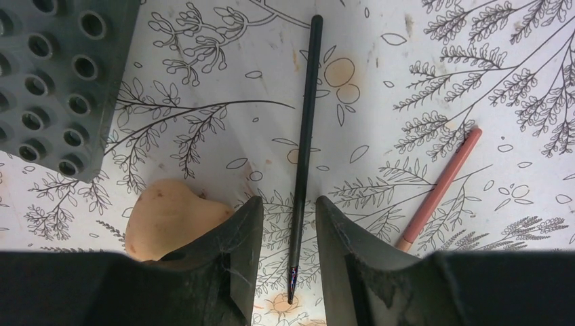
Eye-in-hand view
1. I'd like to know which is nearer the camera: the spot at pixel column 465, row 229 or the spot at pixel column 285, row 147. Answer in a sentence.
Between the spot at pixel column 465, row 229 and the spot at pixel column 285, row 147, the one closer to the camera is the spot at pixel column 285, row 147.
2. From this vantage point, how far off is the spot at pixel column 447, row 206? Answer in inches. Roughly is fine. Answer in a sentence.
The distance between the lens and the spot at pixel column 447, row 206 is 6 in.
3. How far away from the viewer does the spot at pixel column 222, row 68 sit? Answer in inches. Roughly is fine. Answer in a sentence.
Measured from the camera, the spot at pixel column 222, row 68 is 5 in away.
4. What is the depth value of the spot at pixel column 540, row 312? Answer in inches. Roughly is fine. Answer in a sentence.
The spot at pixel column 540, row 312 sits 1 in from the camera.
